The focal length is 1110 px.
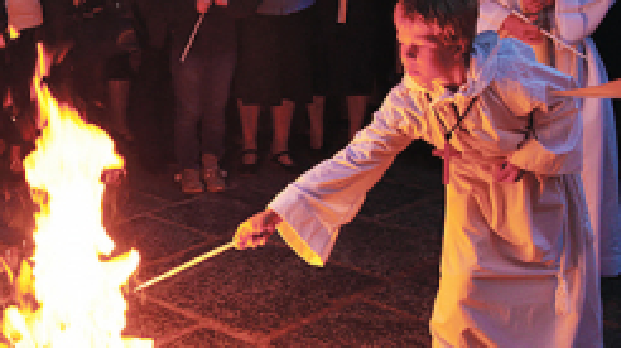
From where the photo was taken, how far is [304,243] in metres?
3.54

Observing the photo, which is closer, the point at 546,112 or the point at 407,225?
the point at 546,112

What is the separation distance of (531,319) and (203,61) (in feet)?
11.2

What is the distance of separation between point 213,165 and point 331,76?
3.97 feet

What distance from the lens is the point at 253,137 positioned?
24.1 ft

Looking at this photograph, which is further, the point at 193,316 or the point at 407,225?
the point at 407,225

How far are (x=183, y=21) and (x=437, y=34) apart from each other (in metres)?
3.47

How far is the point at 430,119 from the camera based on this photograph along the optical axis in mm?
3810

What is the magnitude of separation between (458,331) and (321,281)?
4.44 ft

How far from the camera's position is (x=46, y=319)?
328 cm

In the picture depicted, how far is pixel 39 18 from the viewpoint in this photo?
21.6 feet

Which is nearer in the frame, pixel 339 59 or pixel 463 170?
pixel 463 170

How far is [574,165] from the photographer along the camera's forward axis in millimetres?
3999

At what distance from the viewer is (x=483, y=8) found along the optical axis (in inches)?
202

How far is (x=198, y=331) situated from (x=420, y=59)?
168 cm

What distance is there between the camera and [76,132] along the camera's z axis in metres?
4.09

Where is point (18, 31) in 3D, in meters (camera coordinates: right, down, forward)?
(-1.74, -0.86, 6.51)

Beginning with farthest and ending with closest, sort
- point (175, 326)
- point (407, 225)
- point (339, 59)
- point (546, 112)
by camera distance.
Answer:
1. point (339, 59)
2. point (407, 225)
3. point (175, 326)
4. point (546, 112)

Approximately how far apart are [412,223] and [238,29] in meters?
1.82

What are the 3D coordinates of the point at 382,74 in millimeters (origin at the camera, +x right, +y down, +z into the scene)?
(531, -750, 8460)

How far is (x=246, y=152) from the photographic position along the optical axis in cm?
734

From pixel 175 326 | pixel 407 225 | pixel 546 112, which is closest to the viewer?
pixel 546 112

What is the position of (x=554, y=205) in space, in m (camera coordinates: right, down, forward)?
(0.84, 0.11, 4.01)
